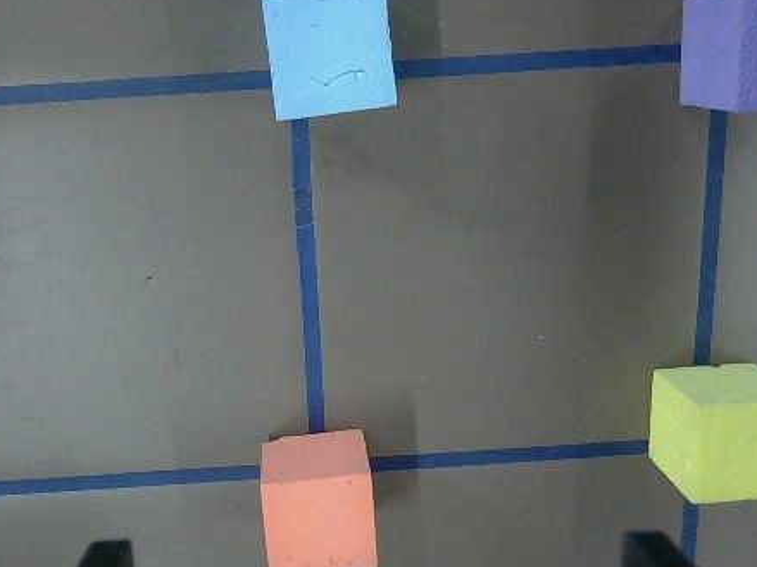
What is the remaining forward travel for the fingers to reach the yellow cube seen at (728, 433)?
(A) 26.7 centimetres (B) 12.8 centimetres
Answer: (A)
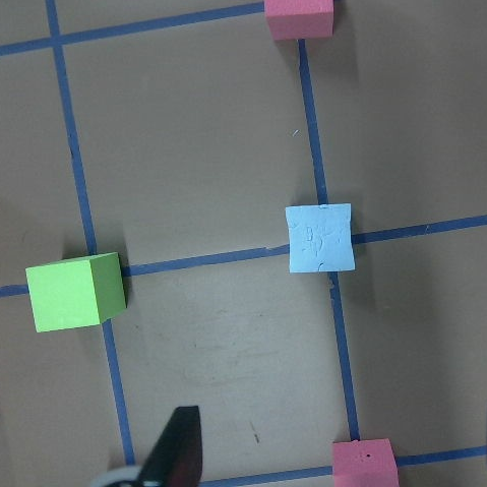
What is the remaining forward travel for the fingers to reach the green cube seen at (76, 292)?
(A) 48.3 centimetres (B) 15.8 centimetres (C) 27.7 centimetres (D) 84.4 centimetres
Answer: (C)
